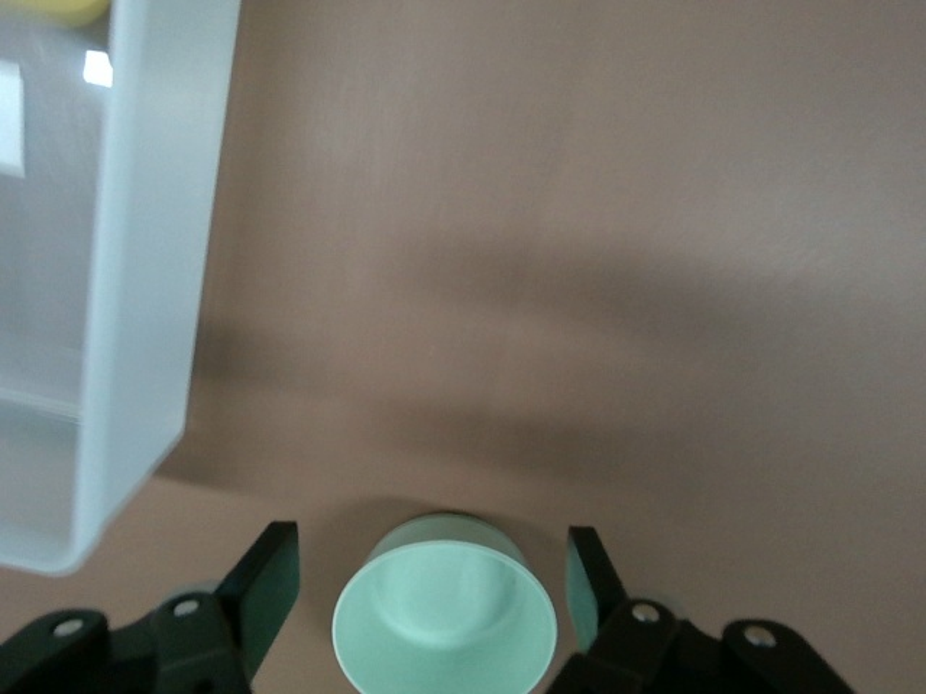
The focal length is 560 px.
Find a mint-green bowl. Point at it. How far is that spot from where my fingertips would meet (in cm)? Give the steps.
Where the fingertips would meet: pixel (432, 565), depth ≈ 16.4 cm
Mint-green bowl: pixel (446, 625), depth ≈ 34.7 cm
Forward = object depth − fingertip depth = 34.7 − 16.4 = 18.3 cm
Right of the fingertips ≈ -0.3 cm
Down from the fingertips ≈ 10.7 cm
Distance = √(forward² + right² + down²) = √(18.3² + (-0.3)² + 10.7²) = 21.2 cm
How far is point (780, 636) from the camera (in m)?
0.099
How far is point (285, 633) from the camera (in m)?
0.348
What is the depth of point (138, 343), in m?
0.228
